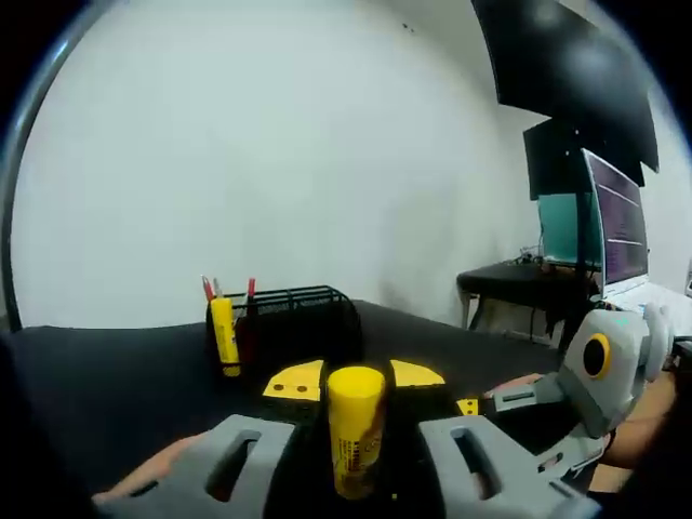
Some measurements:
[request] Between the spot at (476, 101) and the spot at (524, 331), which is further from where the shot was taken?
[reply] The spot at (524, 331).
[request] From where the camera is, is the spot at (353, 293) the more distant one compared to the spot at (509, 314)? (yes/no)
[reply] No.
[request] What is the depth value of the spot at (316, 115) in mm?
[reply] 594 mm.
